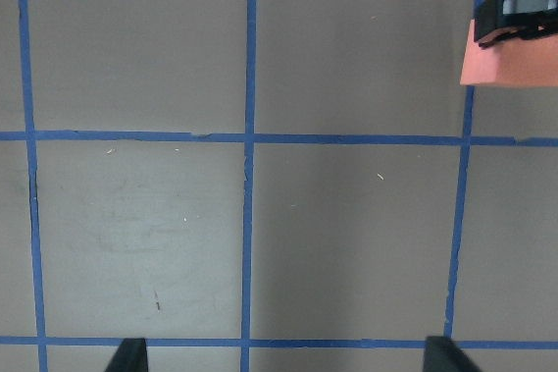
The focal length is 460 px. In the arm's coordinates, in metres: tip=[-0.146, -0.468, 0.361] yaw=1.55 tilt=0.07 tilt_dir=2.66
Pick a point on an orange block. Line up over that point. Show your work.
Orange block: pixel (515, 63)
Going straight down, the gripper lands at: (259, 222)
Error right in the picture ≈ 0.216 m
Error up in the picture ≈ 0.146 m
Picture right, in the arm's axes = (cos(yaw), sin(yaw)) = (cos(1.55), sin(1.55)) = (0.021, 1.000)
Picture up, in the arm's axes = (-sin(yaw), cos(yaw)) = (-1.000, 0.021)
Move = error right × picture right + error up × picture up = 0.216 × (0.021, 1.000) + 0.146 × (-1.000, 0.021) = (-0.141, 0.219) m
New position = tip + move = (-0.146, -0.468) + (-0.141, 0.219) = (-0.287, -0.249) m
Length of the move = √((-0.141)² + 0.219²) = 0.260 m
Lined up before moving (within 0.02 m)? 0.260 ≥ 0.02, so no
